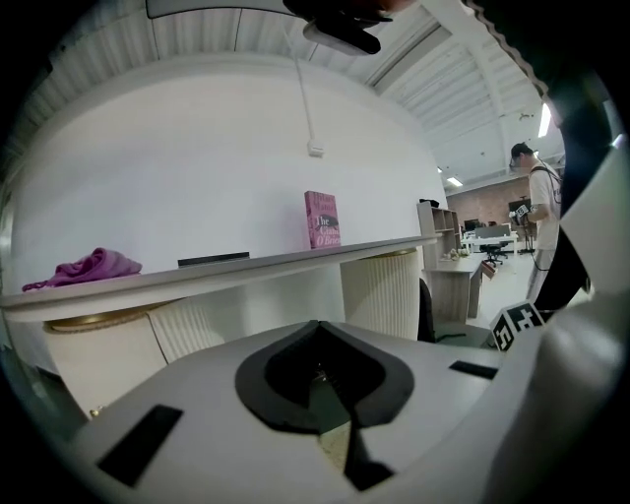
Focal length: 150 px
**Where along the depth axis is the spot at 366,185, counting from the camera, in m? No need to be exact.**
~0.95 m

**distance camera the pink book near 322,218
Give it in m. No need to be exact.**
~0.63 m

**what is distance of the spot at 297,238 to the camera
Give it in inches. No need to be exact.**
~29 in

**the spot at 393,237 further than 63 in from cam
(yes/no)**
no

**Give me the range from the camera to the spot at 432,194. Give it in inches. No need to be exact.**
~57 in

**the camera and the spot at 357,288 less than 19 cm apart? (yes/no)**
no

